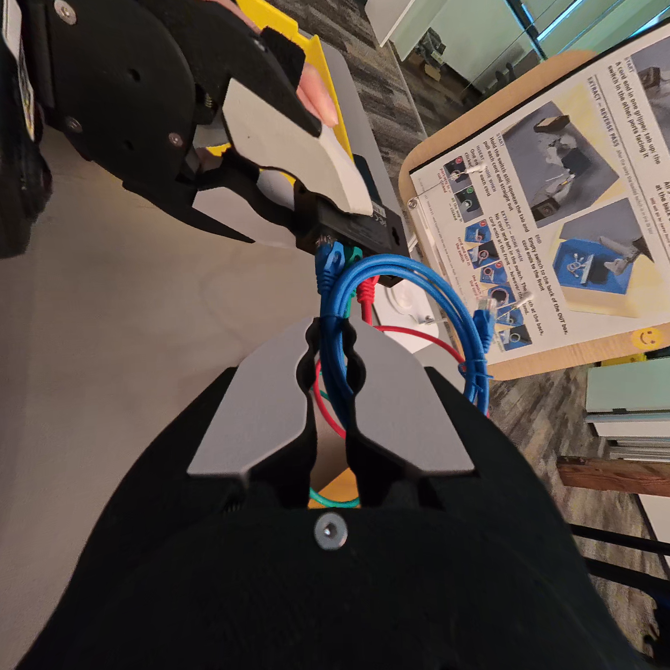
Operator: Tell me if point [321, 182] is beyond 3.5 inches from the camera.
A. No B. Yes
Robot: B
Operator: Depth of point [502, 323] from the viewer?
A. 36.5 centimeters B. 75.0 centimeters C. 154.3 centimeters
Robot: A
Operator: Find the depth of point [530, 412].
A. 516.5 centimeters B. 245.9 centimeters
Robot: B
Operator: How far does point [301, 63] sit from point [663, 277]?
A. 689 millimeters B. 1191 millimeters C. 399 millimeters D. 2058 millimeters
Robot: C
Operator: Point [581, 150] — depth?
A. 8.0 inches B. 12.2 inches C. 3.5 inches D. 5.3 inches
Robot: B
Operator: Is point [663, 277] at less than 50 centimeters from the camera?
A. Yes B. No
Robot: A
